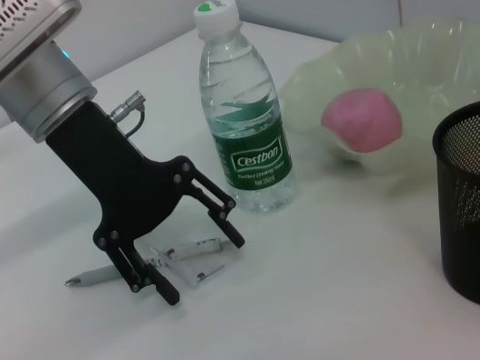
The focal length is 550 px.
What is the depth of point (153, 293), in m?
0.440
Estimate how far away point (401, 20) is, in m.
0.602
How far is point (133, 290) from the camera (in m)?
0.400
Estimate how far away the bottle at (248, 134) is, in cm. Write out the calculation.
Actual size: about 18.1 cm
Endpoints: (212, 0), (269, 211)
Apparent size = sqrt((269 - 212)^2 + (211 - 0)^2) = 219 px
Depth = focal length * actual size / apparent size = 550 * 18.1 / 219 = 45.5 cm
